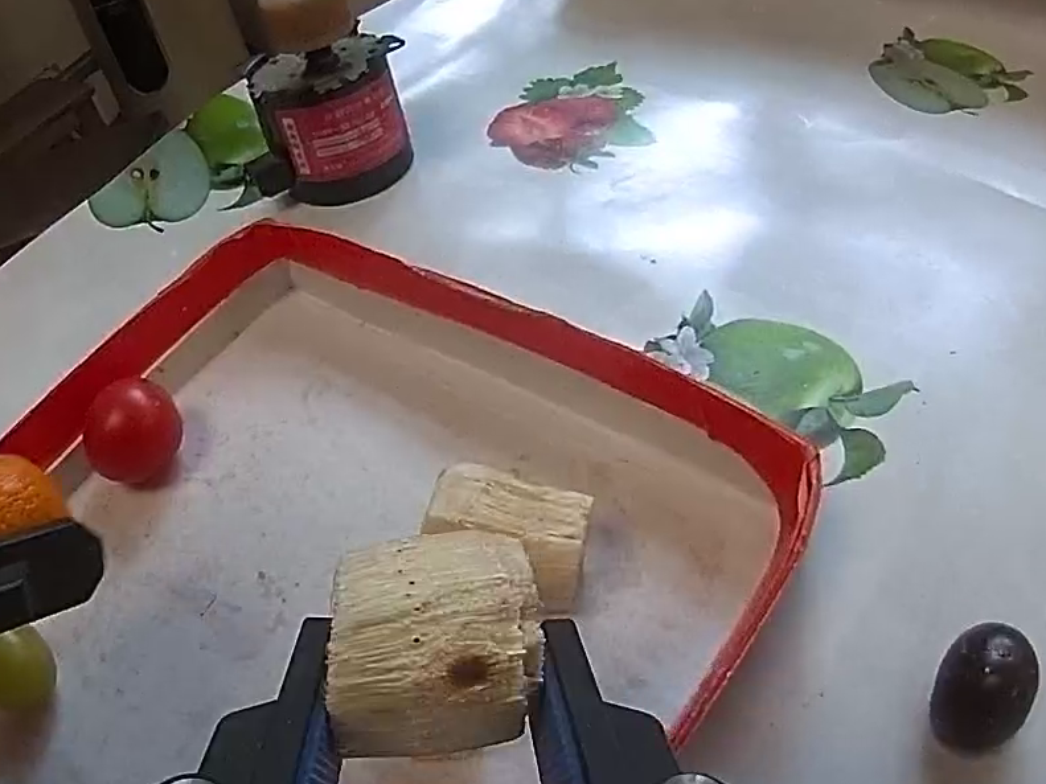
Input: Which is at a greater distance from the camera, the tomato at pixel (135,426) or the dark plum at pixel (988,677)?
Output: tomato
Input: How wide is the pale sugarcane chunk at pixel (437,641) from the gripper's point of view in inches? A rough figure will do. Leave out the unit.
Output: 1
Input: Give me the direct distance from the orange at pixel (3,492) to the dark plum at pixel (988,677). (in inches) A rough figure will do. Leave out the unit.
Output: 8
